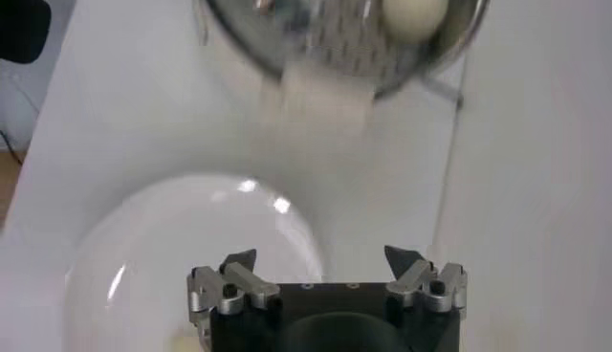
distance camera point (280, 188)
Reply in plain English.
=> 457 millimetres or so.
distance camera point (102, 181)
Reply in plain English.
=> 378 millimetres or so.
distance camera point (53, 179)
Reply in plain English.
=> 361 millimetres or so.
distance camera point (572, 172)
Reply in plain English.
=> 410 millimetres or so.
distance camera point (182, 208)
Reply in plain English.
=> 402 millimetres or so.
